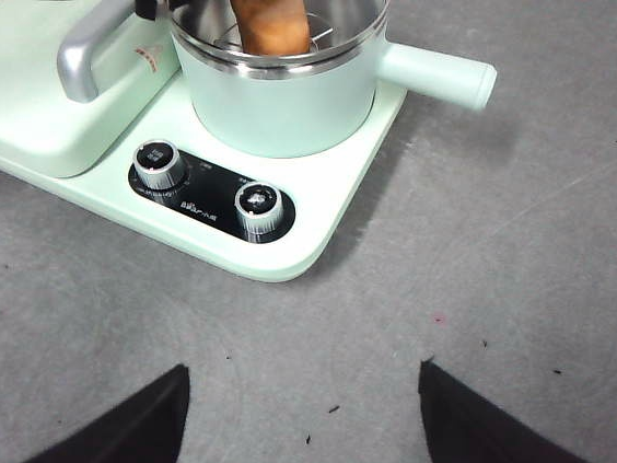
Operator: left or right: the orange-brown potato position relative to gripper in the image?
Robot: left
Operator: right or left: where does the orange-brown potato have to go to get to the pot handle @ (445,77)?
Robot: right
